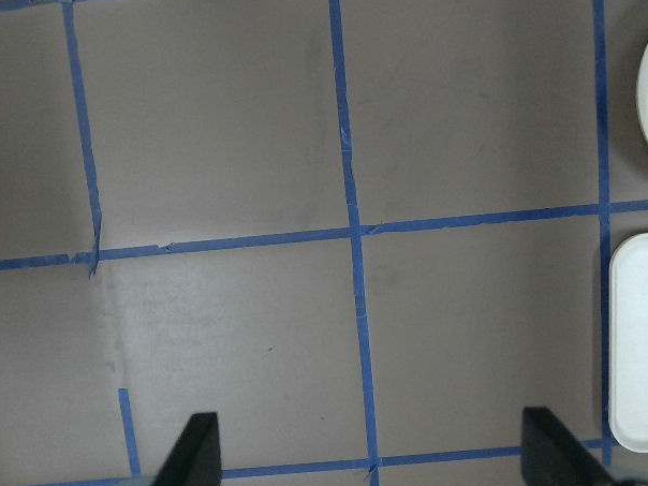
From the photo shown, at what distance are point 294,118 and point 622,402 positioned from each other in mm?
432

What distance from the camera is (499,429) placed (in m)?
0.508

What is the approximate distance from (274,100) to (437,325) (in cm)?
26.9

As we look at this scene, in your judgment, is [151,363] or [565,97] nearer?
[565,97]

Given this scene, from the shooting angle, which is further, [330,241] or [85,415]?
[85,415]

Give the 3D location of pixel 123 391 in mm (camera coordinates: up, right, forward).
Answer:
(-151, -203, 510)

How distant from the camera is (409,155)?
47.0cm

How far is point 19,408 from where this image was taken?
0.515m

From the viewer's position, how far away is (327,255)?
486mm

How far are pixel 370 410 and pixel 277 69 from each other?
34.6 centimetres

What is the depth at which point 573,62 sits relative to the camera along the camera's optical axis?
17.90 inches

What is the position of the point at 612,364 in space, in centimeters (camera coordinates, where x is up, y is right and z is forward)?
(-12.1, 28.8, 49.4)

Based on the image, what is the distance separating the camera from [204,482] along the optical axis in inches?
5.13

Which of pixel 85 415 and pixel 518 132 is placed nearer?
pixel 518 132

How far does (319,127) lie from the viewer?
0.468 m

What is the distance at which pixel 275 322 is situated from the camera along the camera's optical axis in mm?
497

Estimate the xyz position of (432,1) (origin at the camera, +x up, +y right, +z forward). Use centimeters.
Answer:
(21.9, 9.9, 45.0)

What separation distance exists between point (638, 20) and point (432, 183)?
0.236 meters

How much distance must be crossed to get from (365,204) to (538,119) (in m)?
0.179

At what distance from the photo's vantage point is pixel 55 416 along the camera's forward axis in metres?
0.516

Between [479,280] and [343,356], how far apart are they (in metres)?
0.153
